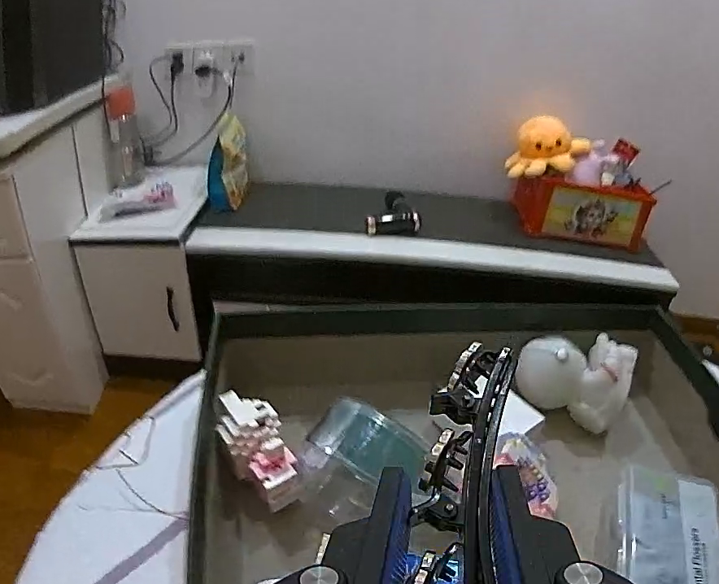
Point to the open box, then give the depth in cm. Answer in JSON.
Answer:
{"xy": [208, 451], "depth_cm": 19.8}

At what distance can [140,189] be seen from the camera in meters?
1.18

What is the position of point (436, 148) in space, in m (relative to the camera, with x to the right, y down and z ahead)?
(0.195, -0.387, 1.296)

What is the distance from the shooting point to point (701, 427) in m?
0.24

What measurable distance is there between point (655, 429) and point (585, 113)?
46.31 inches

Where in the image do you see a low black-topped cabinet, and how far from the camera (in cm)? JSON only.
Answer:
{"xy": [431, 241], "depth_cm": 111.3}

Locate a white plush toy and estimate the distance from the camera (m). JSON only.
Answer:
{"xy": [577, 380], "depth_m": 0.259}

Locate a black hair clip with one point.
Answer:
(475, 437)

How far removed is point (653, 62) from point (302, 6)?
3.046 ft

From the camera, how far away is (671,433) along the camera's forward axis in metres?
0.26

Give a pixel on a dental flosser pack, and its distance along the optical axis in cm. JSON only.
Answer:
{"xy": [670, 538], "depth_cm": 17.3}

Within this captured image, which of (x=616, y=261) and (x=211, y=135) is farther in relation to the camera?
(x=211, y=135)

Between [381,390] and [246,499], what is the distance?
0.10 metres

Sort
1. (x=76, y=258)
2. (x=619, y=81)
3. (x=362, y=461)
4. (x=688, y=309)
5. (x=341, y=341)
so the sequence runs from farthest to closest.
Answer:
(x=688, y=309) → (x=619, y=81) → (x=76, y=258) → (x=341, y=341) → (x=362, y=461)

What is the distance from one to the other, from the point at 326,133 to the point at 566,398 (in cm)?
114.7

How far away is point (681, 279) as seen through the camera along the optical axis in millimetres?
1462

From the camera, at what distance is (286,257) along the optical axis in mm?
1068

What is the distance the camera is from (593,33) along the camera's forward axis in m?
1.08

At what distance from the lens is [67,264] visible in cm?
103.6

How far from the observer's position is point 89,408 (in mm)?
1151

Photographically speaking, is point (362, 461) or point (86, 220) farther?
point (86, 220)

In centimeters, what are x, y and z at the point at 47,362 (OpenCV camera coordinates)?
(-77.6, 14.2, 105.4)

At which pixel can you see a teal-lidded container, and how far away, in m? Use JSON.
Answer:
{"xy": [366, 449], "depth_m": 0.195}
